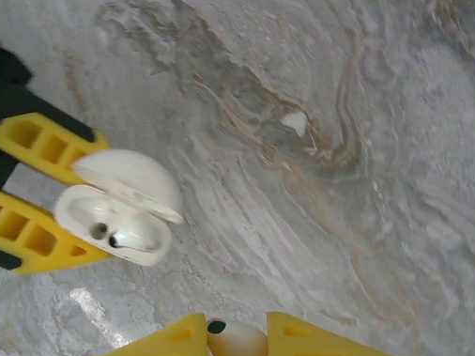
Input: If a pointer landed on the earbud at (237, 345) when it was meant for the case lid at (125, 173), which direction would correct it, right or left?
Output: Left.
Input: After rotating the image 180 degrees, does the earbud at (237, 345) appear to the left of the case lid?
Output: Yes.
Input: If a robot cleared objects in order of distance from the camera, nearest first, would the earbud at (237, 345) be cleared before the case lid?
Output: Yes.
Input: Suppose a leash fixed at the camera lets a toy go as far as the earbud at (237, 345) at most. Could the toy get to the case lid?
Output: No.
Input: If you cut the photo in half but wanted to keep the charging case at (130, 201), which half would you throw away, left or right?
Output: Right.
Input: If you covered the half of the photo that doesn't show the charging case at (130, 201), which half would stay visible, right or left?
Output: Left.
